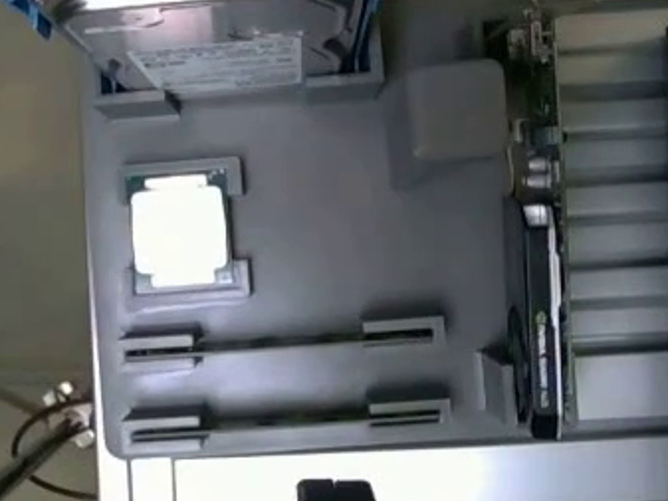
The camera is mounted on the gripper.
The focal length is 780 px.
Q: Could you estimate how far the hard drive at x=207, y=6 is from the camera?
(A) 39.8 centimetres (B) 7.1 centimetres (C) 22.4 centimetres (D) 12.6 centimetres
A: C
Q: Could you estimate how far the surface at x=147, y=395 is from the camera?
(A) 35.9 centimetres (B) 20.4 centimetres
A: A
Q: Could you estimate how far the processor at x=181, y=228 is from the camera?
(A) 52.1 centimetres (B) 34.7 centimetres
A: B
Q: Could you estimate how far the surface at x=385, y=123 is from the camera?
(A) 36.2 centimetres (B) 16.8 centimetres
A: A
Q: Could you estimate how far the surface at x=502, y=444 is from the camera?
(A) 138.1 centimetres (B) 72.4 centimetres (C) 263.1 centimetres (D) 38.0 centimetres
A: D
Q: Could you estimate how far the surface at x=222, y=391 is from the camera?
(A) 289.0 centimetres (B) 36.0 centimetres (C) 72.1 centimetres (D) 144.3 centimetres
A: B
